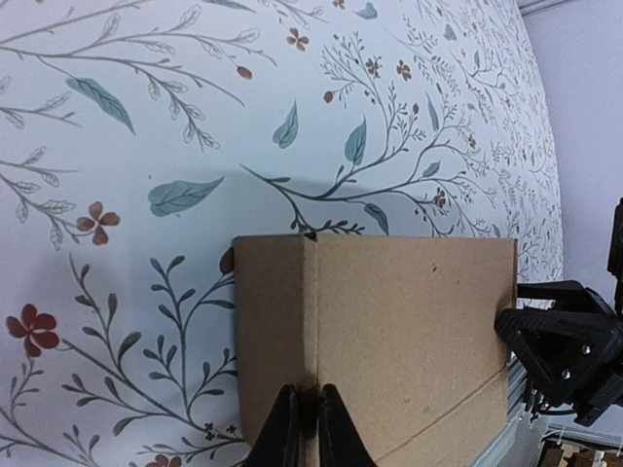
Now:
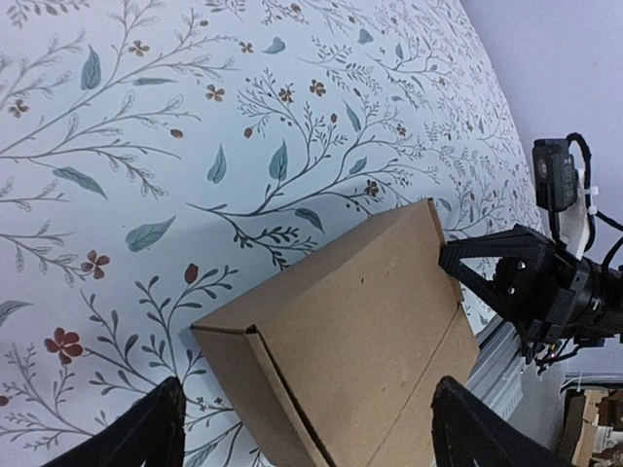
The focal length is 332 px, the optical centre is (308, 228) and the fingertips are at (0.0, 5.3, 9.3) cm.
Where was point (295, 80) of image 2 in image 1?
[383, 54]
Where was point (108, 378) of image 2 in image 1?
[90, 386]
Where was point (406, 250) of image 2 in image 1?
[481, 272]
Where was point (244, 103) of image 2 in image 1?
[329, 62]
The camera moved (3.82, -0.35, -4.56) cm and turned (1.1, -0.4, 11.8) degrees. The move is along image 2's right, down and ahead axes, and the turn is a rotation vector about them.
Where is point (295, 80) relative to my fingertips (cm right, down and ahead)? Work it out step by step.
Same point in image 1: (383, 54)
Lens distortion: too large to triangulate
Estimated depth ≈ 24.9 cm
Right of the camera ≈ -1.0 cm
Down from the camera ≈ -11.9 cm
From the fingertips = (right, down, depth) − fingertips = (-1.0, -11.9, 24.9) − (0.0, 5.3, 9.3) = (-1.0, -17.2, 15.6) cm
Would closing now pinch that exact spot? no
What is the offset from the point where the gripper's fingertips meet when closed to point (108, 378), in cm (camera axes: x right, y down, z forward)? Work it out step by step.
Same point in image 1: (90, 386)
Lens distortion: large, but it mostly cancels out here
With the camera's turn undone = (90, 386) rotated by (-1.1, 0.4, -11.8) degrees = (129, 435)
Shift in y = 435 − 378 = 57 px
Pixels from centre = 435 − 228 = 207 px
Depth = (focal length × move down − pixels from centre × move ahead) / shift = (332 × (-0.35) − 207 × (-4.56)) / 57 = (-116.2 − (-943.92)) / 57 = 827.72 / 57 = 14.5 cm
Right of the camera ≈ -10.8 cm
Down from the camera ≈ 8.2 cm
From the fingertips = (right, down, depth) − fingertips = (-10.8, 8.2, 14.5) − (0.0, 5.3, 9.3) = (-10.8, 2.9, 5.2) cm
Would closing now pinch that exact spot? no
